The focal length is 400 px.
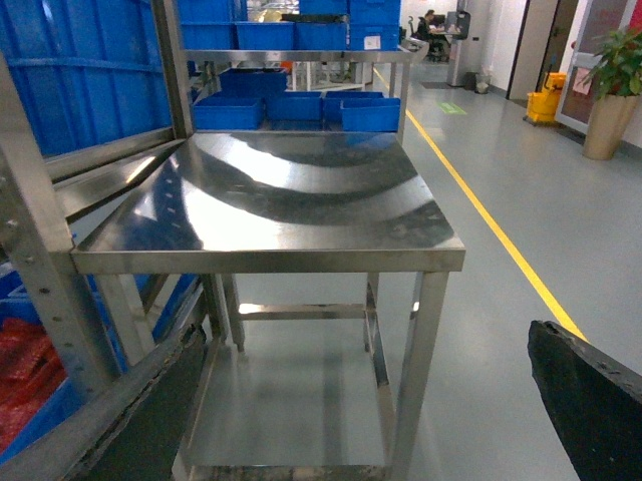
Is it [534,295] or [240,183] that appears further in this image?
[534,295]

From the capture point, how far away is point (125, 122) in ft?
2.95

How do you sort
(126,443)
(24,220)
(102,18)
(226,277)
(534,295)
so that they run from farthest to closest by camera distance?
(534,295) → (226,277) → (102,18) → (24,220) → (126,443)

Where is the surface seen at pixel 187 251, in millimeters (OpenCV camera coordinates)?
(-193, 4, 555)

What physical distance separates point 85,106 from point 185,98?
0.29 meters

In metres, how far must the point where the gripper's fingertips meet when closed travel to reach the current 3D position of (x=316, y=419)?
1.23

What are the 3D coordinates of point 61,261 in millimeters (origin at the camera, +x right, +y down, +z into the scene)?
(-348, 17, 527)

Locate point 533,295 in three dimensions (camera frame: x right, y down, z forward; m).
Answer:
(0.910, 0.208, 1.784)

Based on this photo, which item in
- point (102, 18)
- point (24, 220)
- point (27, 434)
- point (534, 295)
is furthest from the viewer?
point (534, 295)

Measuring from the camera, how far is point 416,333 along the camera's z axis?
644mm

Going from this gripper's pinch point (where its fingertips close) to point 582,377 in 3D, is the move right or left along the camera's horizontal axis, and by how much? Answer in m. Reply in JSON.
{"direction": "right", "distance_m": 0.043}

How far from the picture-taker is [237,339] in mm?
1421

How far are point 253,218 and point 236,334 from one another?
2.820 ft

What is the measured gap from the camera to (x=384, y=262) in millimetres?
564

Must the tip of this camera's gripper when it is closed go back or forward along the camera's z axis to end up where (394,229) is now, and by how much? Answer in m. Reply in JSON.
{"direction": "forward", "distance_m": 0.508}

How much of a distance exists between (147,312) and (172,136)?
56.4 cm

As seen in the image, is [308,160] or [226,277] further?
[226,277]

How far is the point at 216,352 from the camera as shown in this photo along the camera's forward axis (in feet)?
4.56

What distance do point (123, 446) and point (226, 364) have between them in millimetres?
1432

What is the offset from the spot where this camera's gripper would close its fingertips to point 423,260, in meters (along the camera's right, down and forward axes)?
(0.124, -0.007, 0.460)

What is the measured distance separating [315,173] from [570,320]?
1.37 m

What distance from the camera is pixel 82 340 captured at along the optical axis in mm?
583

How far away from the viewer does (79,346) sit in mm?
588

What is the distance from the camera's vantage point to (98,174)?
0.65m

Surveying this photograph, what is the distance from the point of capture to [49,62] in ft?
2.32

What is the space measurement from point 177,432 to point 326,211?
23.29 inches

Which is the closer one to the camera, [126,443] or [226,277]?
[126,443]
